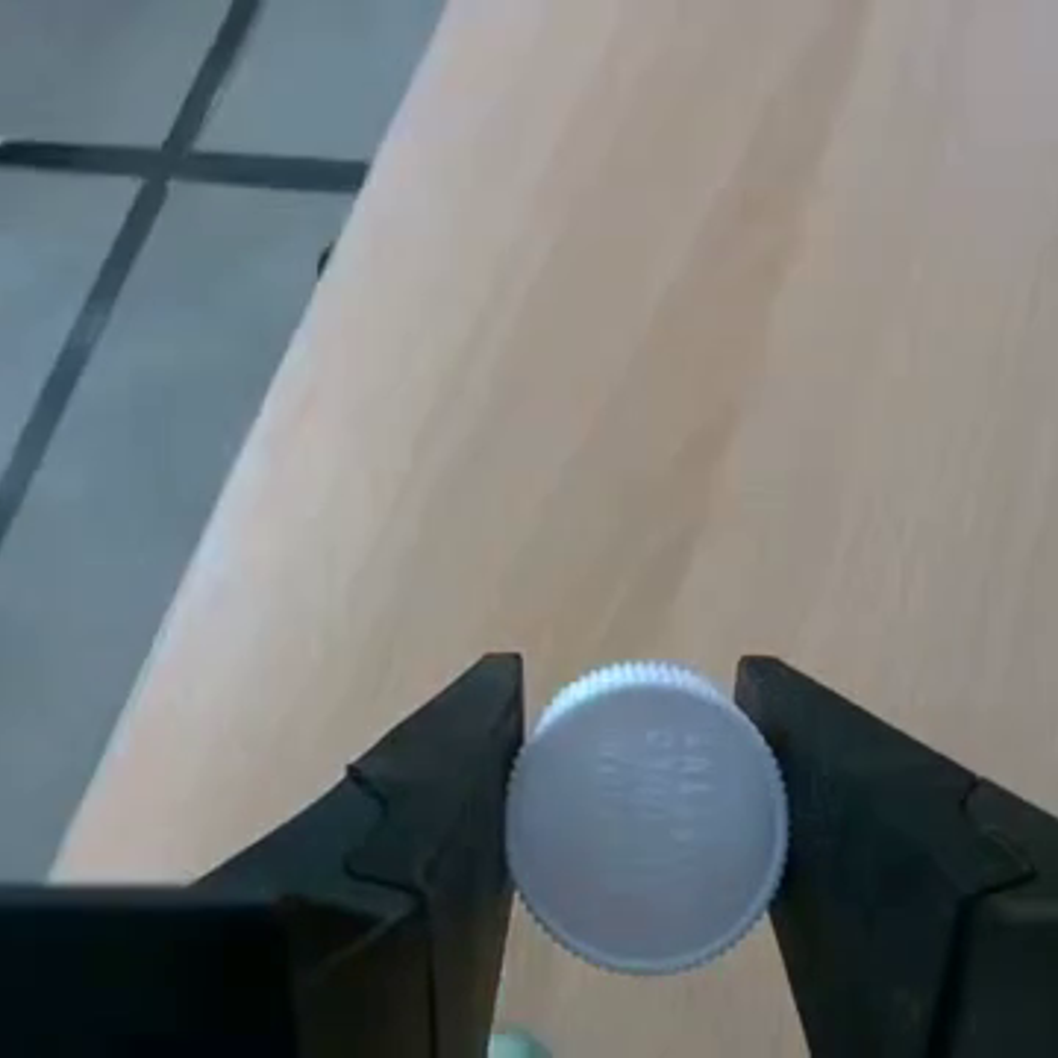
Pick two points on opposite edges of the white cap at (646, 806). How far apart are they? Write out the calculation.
Actual size ~ 2.7 cm
Opposite edges: (646, 662), (646, 971)
Size in pixels = 971 - 662 = 309 px
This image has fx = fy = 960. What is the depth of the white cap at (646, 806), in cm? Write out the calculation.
Distance = focal length * actual size / size in pixels = 960 * 2.7 / 309 = 8.4 cm
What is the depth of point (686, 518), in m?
0.187
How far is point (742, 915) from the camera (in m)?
0.084
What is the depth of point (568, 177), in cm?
22.3
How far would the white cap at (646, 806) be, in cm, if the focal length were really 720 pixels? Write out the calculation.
Distance = focal length * actual size / size in pixels = 720 * 2.7 / 309 = 6.3 cm
